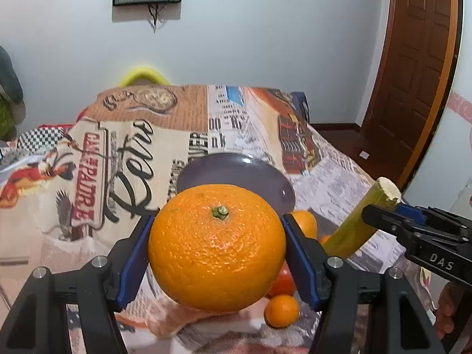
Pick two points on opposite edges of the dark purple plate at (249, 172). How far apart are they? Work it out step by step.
Real size ≈ 19.4 cm
Opposite edges: (184, 167), (293, 191)
Size in the image = sqrt((293 - 184)^2 + (191 - 167)^2) = 112 px
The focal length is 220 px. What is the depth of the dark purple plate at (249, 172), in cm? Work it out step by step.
Depth = focal length * real size / size in the image = 220 * 19.4 / 112 = 38.1 cm
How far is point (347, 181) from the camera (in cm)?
41.5
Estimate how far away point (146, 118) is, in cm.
51.3
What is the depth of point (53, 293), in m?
0.053
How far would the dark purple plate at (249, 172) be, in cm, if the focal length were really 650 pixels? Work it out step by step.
Depth = focal length * real size / size in the image = 650 * 19.4 / 112 = 112.6 cm
